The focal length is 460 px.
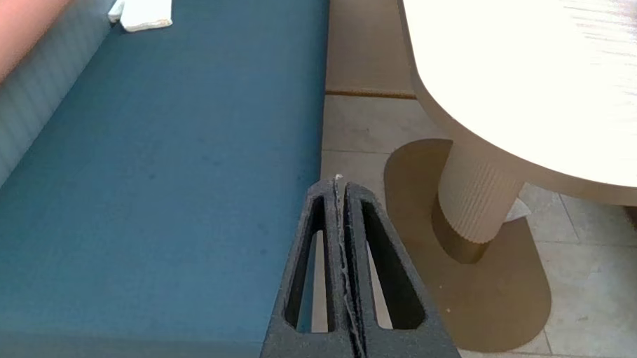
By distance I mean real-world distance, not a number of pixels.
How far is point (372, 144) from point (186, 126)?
0.738m

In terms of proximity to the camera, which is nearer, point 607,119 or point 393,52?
point 607,119

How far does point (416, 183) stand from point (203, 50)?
0.684 m

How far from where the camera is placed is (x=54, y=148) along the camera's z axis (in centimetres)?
78.9

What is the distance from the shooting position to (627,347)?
3.205ft

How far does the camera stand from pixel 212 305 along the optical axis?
57.4cm

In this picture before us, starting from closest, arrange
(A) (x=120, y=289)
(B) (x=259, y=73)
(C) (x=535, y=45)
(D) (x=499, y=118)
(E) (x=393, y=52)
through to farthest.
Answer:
(D) (x=499, y=118)
(C) (x=535, y=45)
(A) (x=120, y=289)
(B) (x=259, y=73)
(E) (x=393, y=52)

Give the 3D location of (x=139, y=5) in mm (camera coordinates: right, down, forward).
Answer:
(-462, -446, 1178)

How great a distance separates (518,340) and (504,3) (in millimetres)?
747

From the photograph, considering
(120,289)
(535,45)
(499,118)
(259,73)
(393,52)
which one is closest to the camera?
(499,118)

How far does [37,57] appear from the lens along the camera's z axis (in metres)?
0.855

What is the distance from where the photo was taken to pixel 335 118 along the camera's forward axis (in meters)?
1.539

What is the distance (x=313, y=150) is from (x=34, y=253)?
468mm

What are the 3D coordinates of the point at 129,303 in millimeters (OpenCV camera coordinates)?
(-248, 163, 574)

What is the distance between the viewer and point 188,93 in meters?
0.912

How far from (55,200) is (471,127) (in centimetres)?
63.3

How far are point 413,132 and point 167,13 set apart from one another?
0.809 m

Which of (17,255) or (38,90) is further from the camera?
(38,90)

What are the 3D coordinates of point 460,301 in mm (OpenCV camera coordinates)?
(332, 288, 1064)

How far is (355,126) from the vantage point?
4.953 feet

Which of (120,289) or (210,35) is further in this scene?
(210,35)

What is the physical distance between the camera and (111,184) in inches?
28.56

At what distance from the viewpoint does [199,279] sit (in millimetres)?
601
